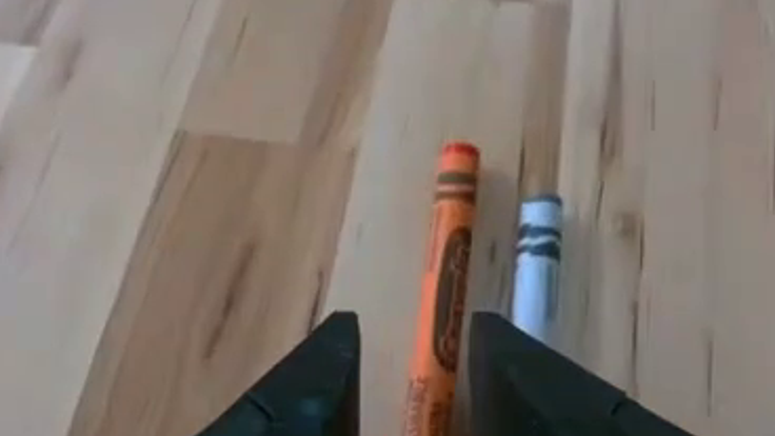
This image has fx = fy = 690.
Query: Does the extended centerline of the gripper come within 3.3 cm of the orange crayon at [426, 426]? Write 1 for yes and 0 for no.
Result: 1
